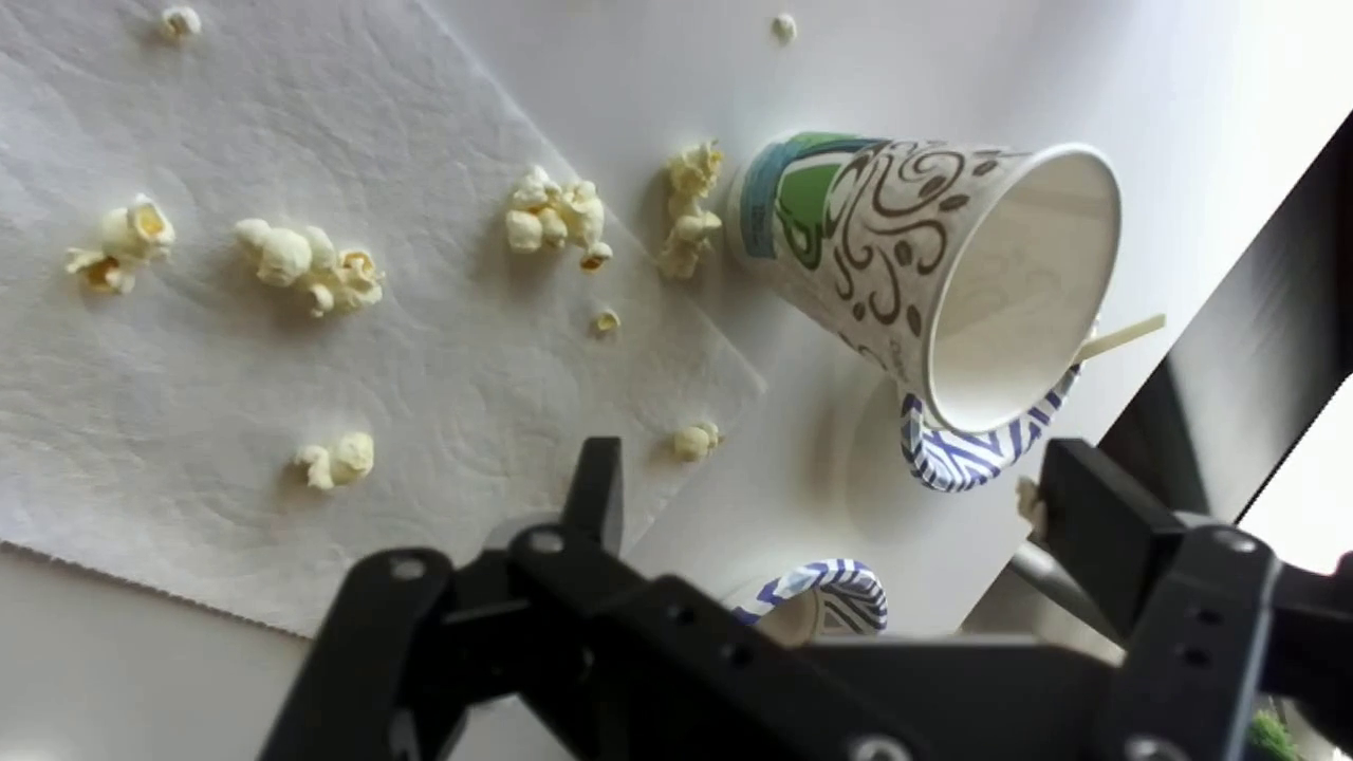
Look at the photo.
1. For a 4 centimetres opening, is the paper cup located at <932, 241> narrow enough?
no
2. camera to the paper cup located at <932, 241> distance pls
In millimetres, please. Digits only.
209
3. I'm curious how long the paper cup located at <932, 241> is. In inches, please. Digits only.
4.6
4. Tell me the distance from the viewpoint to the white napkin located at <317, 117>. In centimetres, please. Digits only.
20.6
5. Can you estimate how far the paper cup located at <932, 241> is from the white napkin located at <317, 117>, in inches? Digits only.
6.6
